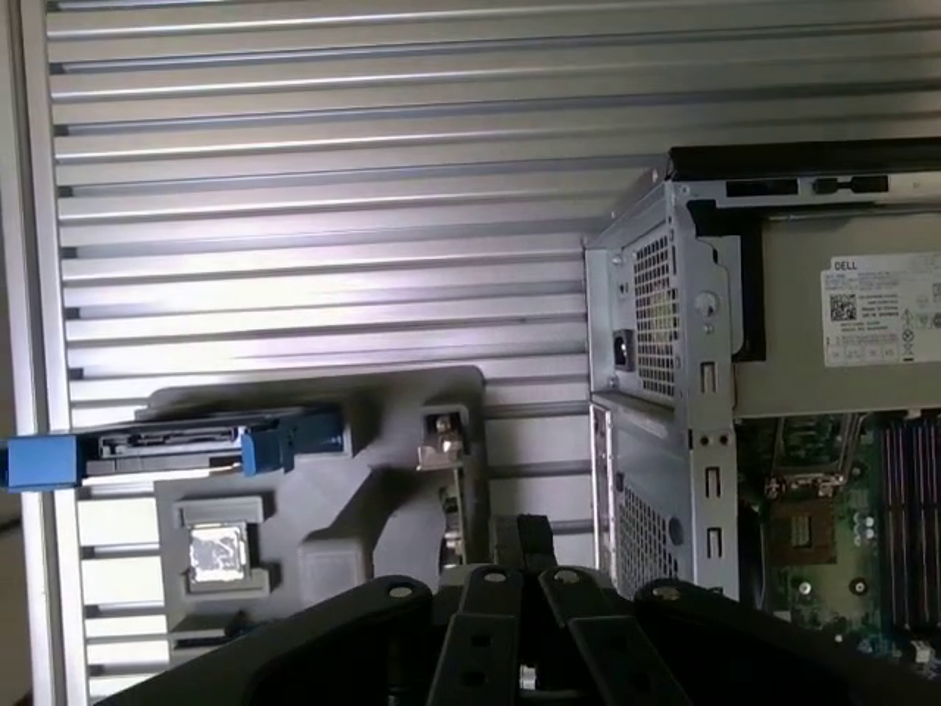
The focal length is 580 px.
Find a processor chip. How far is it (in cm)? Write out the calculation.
Pixel: (216, 544)
Endpoints: (217, 523), (219, 581)
Apparent size = sqrt((219 - 217)^2 + (581 - 523)^2) = 58 px
Real size ≈ 3.7 cm
Distance from the camera = focal length * real size / apparent size = 580 * 3.7 / 58 = 37.0 cm
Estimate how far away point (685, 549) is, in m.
0.216
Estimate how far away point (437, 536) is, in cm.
37.5
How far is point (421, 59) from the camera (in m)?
0.373
